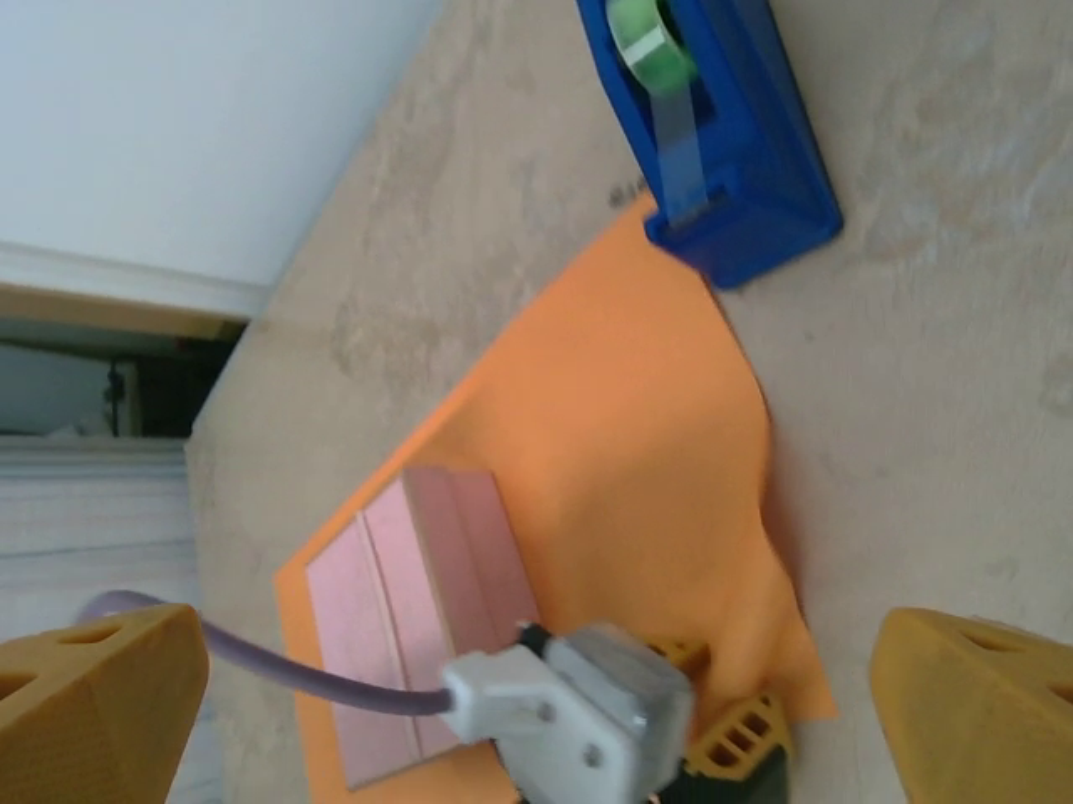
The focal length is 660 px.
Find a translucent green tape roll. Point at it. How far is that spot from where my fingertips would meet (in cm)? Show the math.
Where the fingertips would meet: pixel (537, 636), depth ≈ 9.4 cm
Translucent green tape roll: pixel (661, 66), depth ≈ 26.1 cm
Forward = object depth − fingertip depth = 26.1 − 9.4 = 16.7 cm
Right of the fingertips ≈ 5.1 cm
Down from the fingertips ≈ -16.6 cm
Total distance = √(forward² + right² + down²) = √(16.7² + 5.1² + (-16.6)²) = 24.1 cm
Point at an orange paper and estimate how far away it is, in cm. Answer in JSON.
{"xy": [612, 411], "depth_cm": 35.7}
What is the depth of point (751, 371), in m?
0.298
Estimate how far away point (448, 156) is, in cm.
49.0
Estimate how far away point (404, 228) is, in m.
0.529
